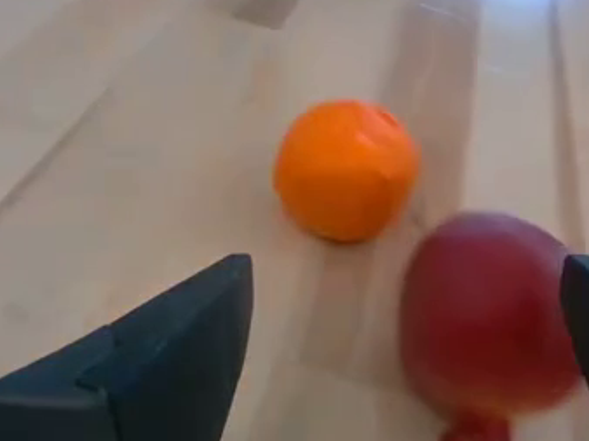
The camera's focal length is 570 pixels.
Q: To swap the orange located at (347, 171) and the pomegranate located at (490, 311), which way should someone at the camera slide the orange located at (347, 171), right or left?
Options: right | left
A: right
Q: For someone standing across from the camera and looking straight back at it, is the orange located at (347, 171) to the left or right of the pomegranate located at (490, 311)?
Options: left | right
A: right
